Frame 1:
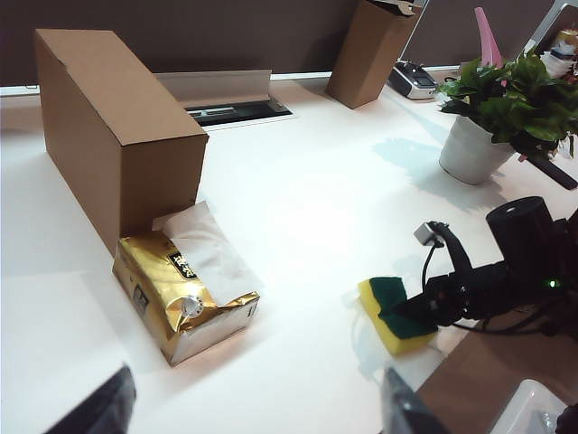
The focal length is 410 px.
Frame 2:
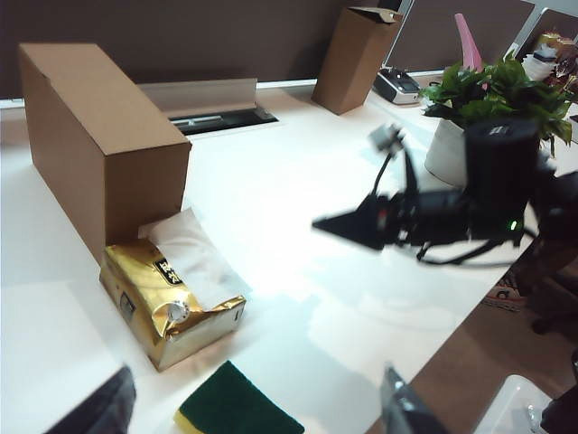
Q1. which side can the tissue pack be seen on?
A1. Left.

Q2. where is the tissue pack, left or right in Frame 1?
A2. Left.

